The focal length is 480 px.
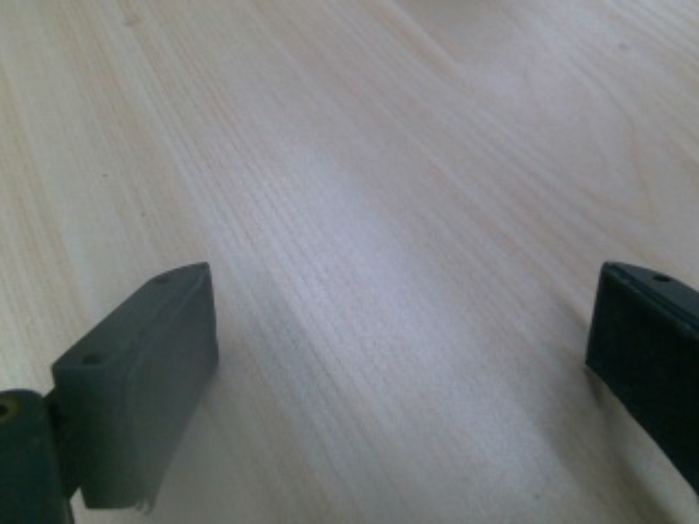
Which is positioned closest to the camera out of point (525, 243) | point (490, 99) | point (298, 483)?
point (298, 483)

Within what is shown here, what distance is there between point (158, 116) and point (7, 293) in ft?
0.205

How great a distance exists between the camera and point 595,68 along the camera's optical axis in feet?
0.469

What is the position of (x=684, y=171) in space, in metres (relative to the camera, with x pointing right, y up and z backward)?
(0.089, 0.024, -0.123)

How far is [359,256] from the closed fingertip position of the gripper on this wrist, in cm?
1.2

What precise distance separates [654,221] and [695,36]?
0.254 ft

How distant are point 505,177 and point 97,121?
11.9 cm

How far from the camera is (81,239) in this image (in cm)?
12.1

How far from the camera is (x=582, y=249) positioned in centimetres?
11.4

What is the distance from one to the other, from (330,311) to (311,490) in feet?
0.123

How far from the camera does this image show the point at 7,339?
0.108 metres

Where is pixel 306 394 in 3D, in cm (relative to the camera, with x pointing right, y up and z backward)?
(-0.9, -2.8, -10.1)

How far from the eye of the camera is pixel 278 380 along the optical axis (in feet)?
0.335

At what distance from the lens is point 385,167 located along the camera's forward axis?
128 mm

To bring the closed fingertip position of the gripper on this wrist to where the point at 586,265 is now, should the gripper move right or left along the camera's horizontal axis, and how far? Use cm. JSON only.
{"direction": "right", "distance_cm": 4.5}

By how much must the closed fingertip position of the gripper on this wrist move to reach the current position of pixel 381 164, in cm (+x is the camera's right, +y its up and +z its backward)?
(-0.3, 3.3, -1.7)

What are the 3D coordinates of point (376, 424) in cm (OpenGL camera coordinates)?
(0.6, -3.3, -9.7)

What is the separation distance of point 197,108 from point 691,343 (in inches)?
5.26

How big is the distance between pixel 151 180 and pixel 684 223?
13.8 centimetres

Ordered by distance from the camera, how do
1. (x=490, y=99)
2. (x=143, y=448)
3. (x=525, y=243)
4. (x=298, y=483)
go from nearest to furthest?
(x=143, y=448)
(x=298, y=483)
(x=525, y=243)
(x=490, y=99)

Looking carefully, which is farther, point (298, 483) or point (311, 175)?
point (311, 175)

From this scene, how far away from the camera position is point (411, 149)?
13.1 cm

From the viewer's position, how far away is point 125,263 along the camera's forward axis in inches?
4.62

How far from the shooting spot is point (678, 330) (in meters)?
0.066

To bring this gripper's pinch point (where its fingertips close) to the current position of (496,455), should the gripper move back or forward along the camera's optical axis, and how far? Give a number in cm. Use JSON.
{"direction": "back", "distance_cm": 1.9}

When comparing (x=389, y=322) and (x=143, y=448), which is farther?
(x=389, y=322)

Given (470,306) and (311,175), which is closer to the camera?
(470,306)
